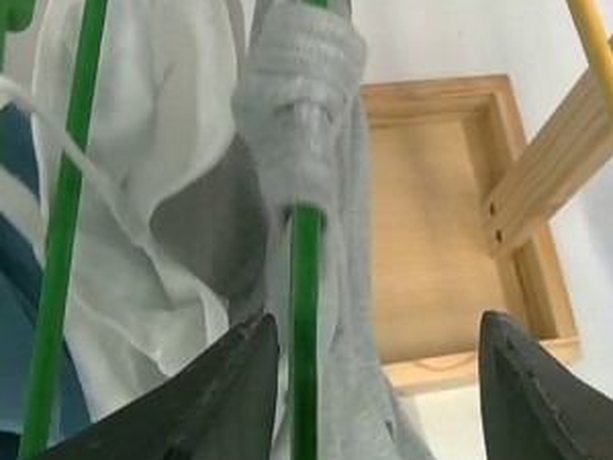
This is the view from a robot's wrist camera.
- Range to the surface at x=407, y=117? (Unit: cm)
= 65.9
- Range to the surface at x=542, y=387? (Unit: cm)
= 10.1
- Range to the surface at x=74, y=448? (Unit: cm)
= 8.6
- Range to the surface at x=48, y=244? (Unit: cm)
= 22.4
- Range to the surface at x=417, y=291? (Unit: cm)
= 61.8
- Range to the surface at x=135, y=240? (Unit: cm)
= 27.6
